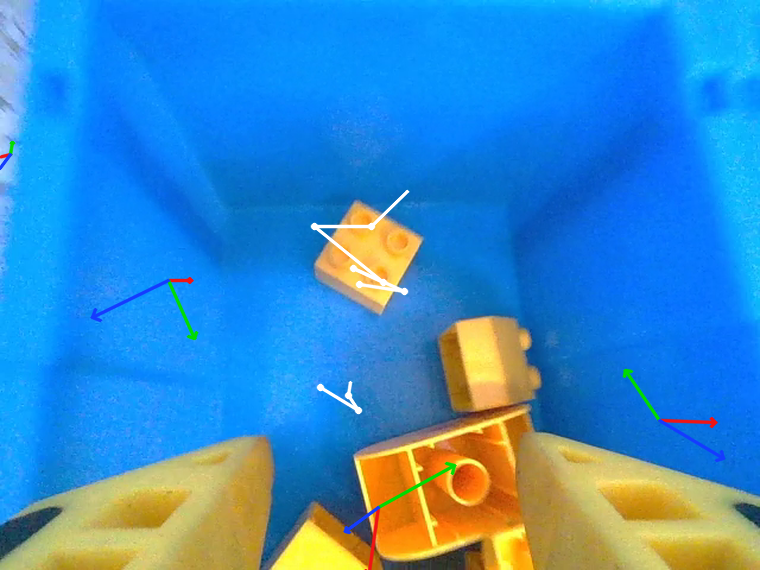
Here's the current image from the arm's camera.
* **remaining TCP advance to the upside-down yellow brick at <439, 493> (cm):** 4.1
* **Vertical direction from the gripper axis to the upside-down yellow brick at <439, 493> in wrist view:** down
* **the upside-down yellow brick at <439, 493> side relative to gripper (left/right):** right
